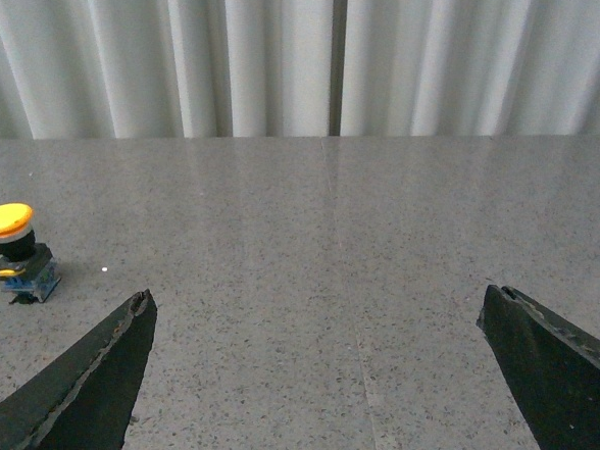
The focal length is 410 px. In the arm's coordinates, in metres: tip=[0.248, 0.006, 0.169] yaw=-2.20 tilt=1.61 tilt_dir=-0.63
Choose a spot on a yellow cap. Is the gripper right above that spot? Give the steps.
Yellow cap: at (6, 219)
Going straight down, the gripper lands: below the image
Offset right in the image: about -0.205 m
Offset up in the image: about 0.176 m
Image right, in the arm's axes = (cos(yaw), sin(yaw)) = (cos(-2.20), sin(-2.20)) = (-0.589, -0.808)
Image up, in the arm's axes = (-sin(yaw), cos(yaw)) = (0.808, -0.589)
Move = offset right * image right + offset up * image up = -0.205 * (-0.589, -0.808) + 0.176 * (0.808, -0.589) = (0.263, 0.062) m
New position = tip + move = (0.248, 0.006) + (0.263, 0.062) = (0.511, 0.068) m
Distance to move = sqrt(0.263^2 + 0.062^2) = 0.270 m
Lined up (within 0.02 m)? 0.270 >= 0.02, so no
